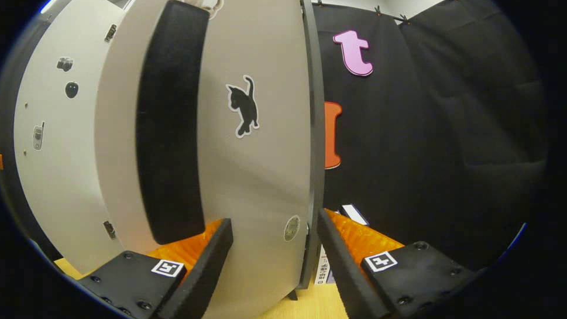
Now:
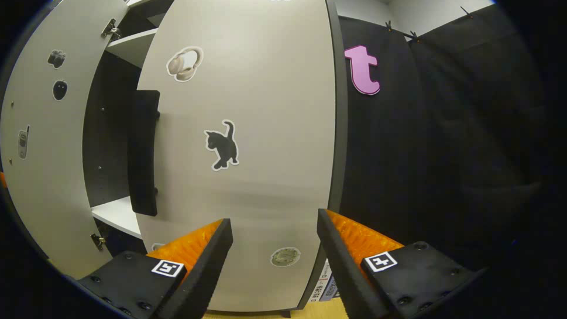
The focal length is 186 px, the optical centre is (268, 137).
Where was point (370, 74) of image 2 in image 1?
[361, 56]
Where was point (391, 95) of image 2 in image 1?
[385, 76]
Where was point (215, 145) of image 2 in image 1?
moved
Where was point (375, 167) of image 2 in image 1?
[375, 145]
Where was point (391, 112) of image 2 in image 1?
[385, 91]
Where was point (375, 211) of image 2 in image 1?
[378, 189]
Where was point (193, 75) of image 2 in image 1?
moved
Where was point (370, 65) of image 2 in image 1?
[361, 48]
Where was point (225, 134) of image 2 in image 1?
moved
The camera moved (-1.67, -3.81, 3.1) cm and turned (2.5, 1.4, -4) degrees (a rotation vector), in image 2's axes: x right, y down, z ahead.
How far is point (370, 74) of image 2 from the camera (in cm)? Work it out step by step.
Same point in image 1: (361, 56)
Lens distortion: too large to triangulate
Depth by eye ~ 73.7 cm
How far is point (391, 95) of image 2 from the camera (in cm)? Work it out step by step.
Same point in image 1: (385, 76)
Lens distortion: too large to triangulate
Depth by eye ~ 72.2 cm
